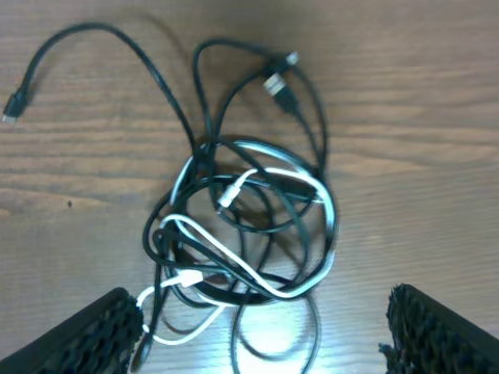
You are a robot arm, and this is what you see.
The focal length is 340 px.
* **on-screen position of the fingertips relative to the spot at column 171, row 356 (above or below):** above
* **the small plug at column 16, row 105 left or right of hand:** left
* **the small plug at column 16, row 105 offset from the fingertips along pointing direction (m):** 0.190
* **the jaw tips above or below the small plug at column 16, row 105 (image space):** below
